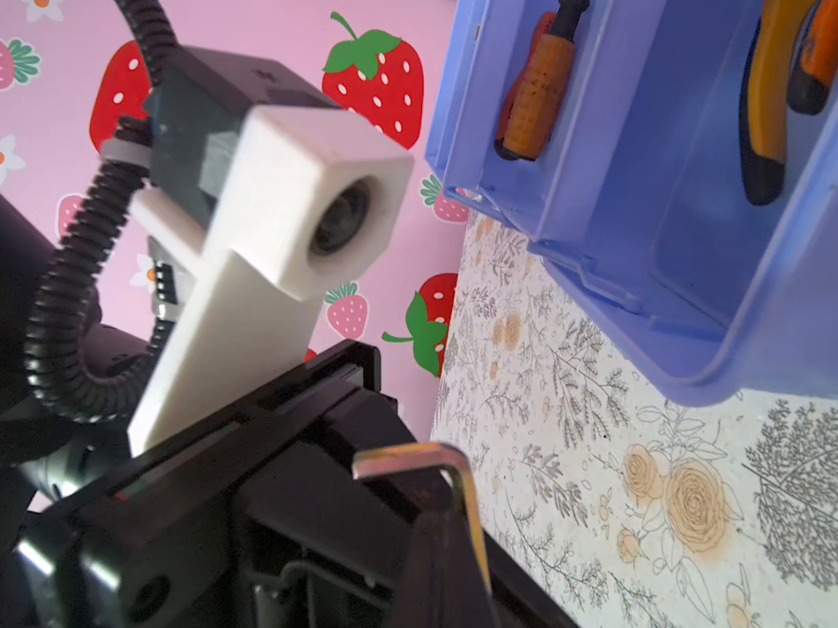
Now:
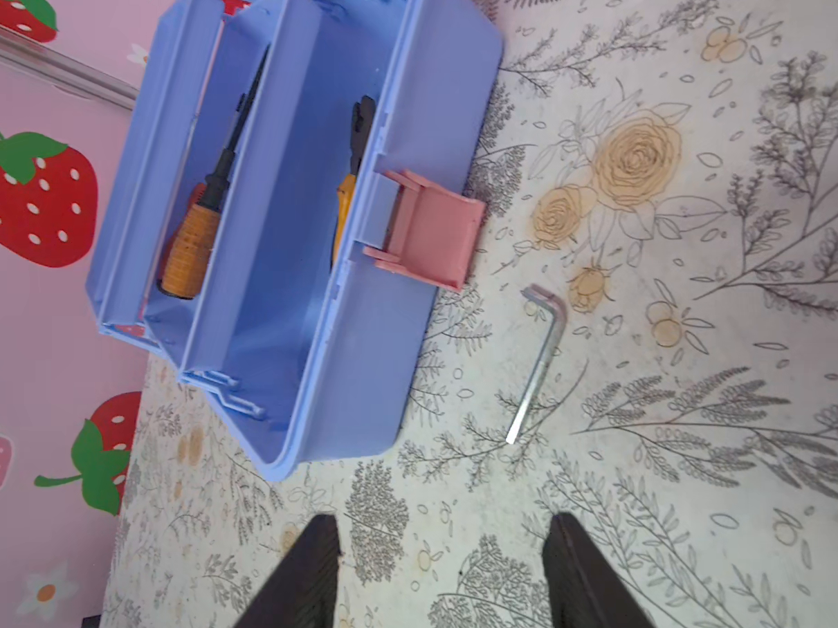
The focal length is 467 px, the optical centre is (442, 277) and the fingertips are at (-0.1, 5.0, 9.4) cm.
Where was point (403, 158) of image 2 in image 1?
out of view
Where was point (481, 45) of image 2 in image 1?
out of view
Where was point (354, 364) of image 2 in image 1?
out of view
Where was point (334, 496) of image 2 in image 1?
[721, 435]
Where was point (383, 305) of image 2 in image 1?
out of view
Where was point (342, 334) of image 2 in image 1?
out of view
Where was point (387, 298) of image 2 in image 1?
out of view
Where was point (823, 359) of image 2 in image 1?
out of view
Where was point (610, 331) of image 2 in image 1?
out of view
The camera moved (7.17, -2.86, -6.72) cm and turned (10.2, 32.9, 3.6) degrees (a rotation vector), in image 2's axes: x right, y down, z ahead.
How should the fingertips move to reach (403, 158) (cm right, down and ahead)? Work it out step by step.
Match in image 1: out of view, so can't triangulate
Estimated depth ≈ 23.3 cm
Right of the camera ≈ -1.9 cm
Down from the camera ≈ -5.5 cm
From the fingertips = (right, down, depth) - fingertips = (-1.9, -5.5, 23.3) - (-0.1, 5.0, 9.4) = (-1.8, -10.5, 13.9) cm
If I closed now, would that point be between the fingertips? no
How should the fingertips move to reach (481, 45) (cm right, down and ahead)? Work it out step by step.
Match in image 1: out of view, so can't triangulate
Estimated depth ≈ 26.0 cm
Right of the camera ≈ 2.2 cm
Down from the camera ≈ -12.1 cm
From the fingertips = (right, down, depth) - fingertips = (2.2, -12.1, 26.0) - (-0.1, 5.0, 9.4) = (2.3, -17.1, 16.6) cm
If I closed now, would that point be between the fingertips? no
